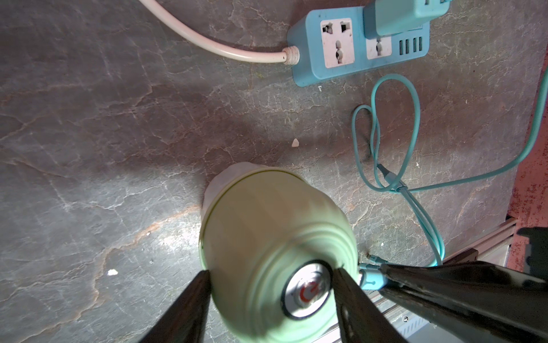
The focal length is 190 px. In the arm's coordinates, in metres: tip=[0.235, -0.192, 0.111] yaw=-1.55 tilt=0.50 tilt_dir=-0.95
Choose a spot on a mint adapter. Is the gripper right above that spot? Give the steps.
Mint adapter: pixel (406, 15)
Going straight down, the gripper lands at: (272, 279)
Offset right in the picture ≈ 0.122 m
Offset up in the picture ≈ 0.144 m
Picture right, in the arm's axes = (cos(yaw), sin(yaw)) = (cos(-1.55), sin(-1.55)) = (0.021, -1.000)
Picture up, in the arm's axes = (-sin(yaw), cos(yaw)) = (1.000, 0.021)
Move = offset right × picture right + offset up × picture up = 0.122 × (0.021, -1.000) + 0.144 × (1.000, 0.021) = (0.147, -0.119) m
Target = tip + move = (0.235, -0.192) + (0.147, -0.119) = (0.382, -0.311) m
Distance to move = √(0.147² + (-0.119)²) = 0.189 m
Lined up (within 0.02 m)? 0.189 ≥ 0.02, so no
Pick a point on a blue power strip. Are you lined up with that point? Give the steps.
Blue power strip: pixel (308, 77)
Going straight down, the gripper lands at: (272, 279)
Offset right in the picture ≈ 0.070 m
Offset up in the picture ≈ 0.110 m
Picture right, in the arm's axes = (cos(yaw), sin(yaw)) = (cos(-1.55), sin(-1.55)) = (0.021, -1.000)
Picture up, in the arm's axes = (-sin(yaw), cos(yaw)) = (1.000, 0.021)
Move = offset right × picture right + offset up × picture up = 0.070 × (0.021, -1.000) + 0.110 × (1.000, 0.021) = (0.111, -0.068) m
Target = tip + move = (0.235, -0.192) + (0.111, -0.068) = (0.346, -0.260) m
Distance to move = √(0.111² + (-0.068)²) = 0.130 m
Lined up (within 0.02 m)? 0.130 ≥ 0.02, so no
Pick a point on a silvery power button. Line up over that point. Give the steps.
Silvery power button: pixel (306, 292)
Going straight down, the gripper lands at: (272, 279)
Offset right in the picture ≈ 0.011 m
Offset up in the picture ≈ -0.001 m
Picture right, in the arm's axes = (cos(yaw), sin(yaw)) = (cos(-1.55), sin(-1.55)) = (0.021, -1.000)
Picture up, in the arm's axes = (-sin(yaw), cos(yaw)) = (1.000, 0.021)
Move = offset right × picture right + offset up × picture up = 0.011 × (0.021, -1.000) + (-0.001) × (1.000, 0.021) = (-0.001, -0.011) m
Target = tip + move = (0.235, -0.192) + (-0.001, -0.011) = (0.234, -0.203) m
Distance to move = √((-0.001)² + (-0.011)²) = 0.011 m
Already lined up (within 0.02 m)? 0.011 < 0.02, so yes
